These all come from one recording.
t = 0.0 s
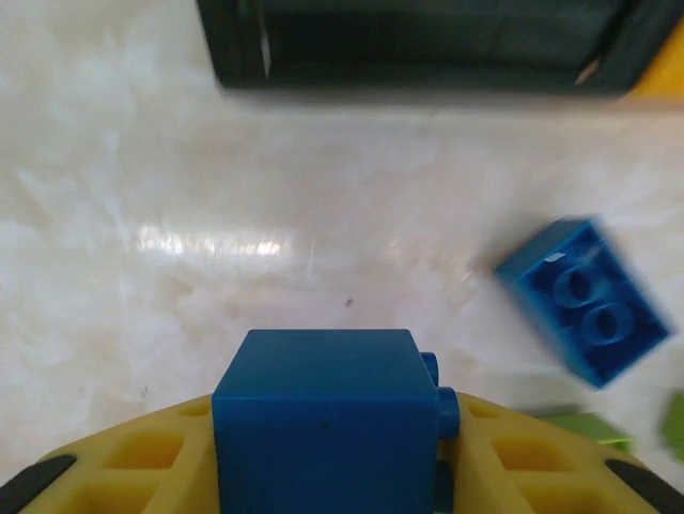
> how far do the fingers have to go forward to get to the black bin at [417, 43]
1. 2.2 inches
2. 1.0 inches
1
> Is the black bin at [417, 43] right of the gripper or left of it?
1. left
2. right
2
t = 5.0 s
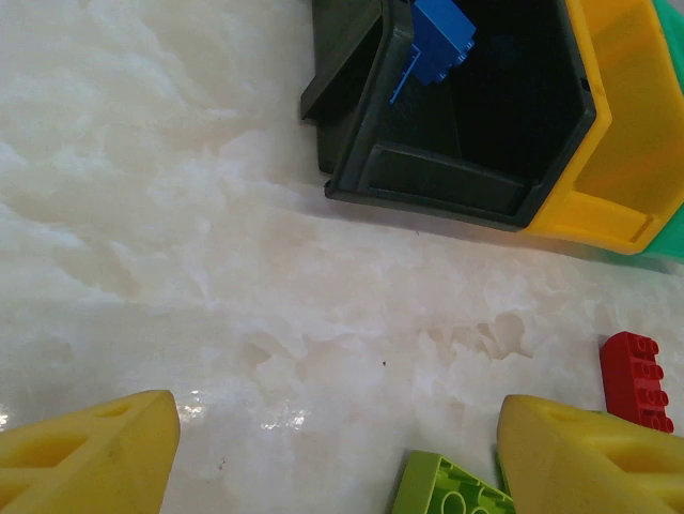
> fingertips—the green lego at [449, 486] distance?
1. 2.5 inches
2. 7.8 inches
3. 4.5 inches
3
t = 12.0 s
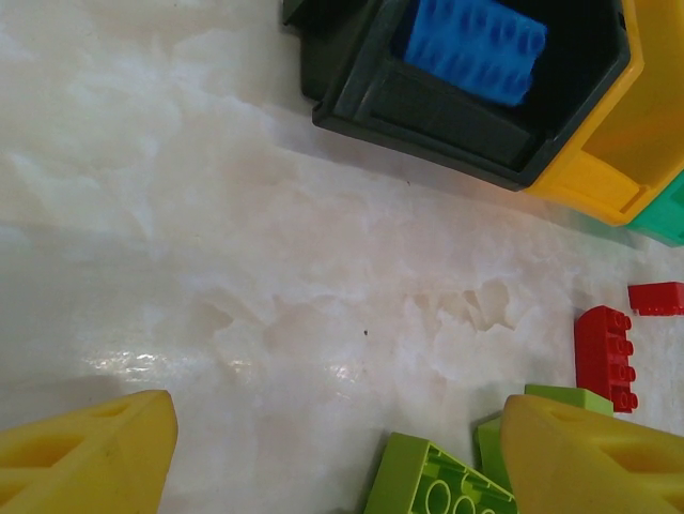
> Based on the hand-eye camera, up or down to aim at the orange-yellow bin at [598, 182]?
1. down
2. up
2
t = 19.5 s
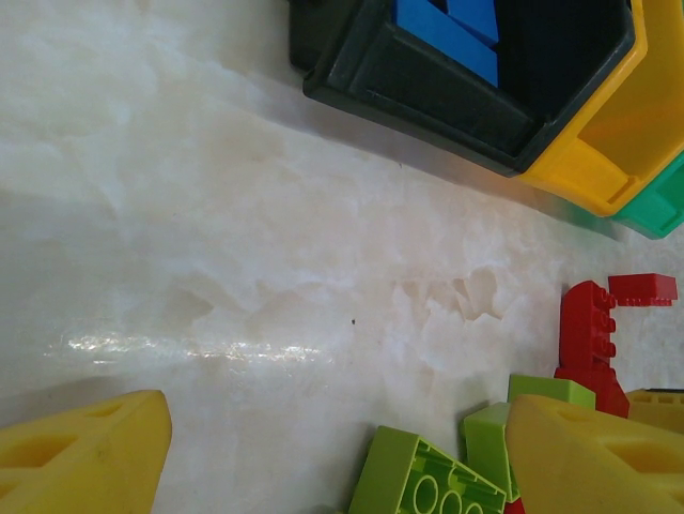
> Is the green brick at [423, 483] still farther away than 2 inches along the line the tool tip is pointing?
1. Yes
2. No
2
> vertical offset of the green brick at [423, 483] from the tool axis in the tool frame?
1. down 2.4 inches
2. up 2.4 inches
1
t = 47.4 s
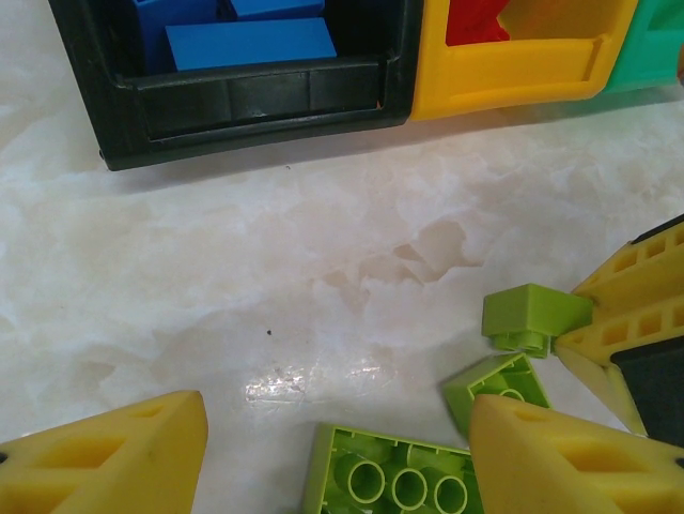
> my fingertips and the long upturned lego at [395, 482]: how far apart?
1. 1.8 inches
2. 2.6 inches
2
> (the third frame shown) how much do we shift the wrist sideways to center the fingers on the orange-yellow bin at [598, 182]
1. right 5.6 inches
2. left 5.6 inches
1
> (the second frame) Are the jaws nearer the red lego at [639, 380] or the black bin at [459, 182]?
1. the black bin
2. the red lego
1
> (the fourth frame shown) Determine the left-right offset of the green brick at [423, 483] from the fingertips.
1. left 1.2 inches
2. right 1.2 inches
2
